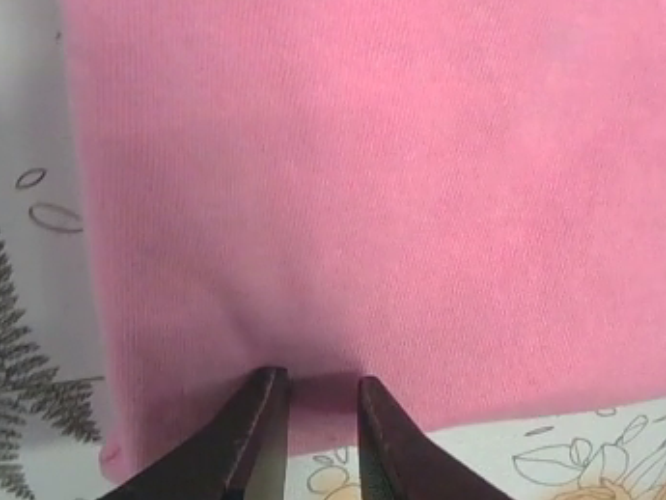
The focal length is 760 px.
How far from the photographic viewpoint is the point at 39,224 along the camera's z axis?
123 mm

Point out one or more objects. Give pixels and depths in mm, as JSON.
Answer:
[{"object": "pink shirt", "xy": [493, 118], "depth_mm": 136}]

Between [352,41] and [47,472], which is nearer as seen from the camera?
[352,41]

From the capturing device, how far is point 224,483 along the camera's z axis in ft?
0.286

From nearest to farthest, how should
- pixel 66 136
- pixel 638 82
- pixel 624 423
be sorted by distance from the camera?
1. pixel 66 136
2. pixel 638 82
3. pixel 624 423

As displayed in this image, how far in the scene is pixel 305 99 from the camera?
126 mm

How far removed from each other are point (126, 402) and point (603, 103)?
0.106 m

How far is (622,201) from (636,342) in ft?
0.128

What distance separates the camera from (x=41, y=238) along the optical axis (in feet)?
0.406

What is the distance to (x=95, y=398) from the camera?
0.142m

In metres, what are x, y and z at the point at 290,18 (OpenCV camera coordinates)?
(-0.007, -0.036, 0.119)

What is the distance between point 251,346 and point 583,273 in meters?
0.071

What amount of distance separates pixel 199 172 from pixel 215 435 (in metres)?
0.045

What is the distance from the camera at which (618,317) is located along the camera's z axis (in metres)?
0.168

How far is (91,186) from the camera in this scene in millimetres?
122

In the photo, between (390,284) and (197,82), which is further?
(390,284)

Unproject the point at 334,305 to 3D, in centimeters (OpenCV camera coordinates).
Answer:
(0.0, 1.1, 14.5)

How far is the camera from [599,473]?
204 millimetres
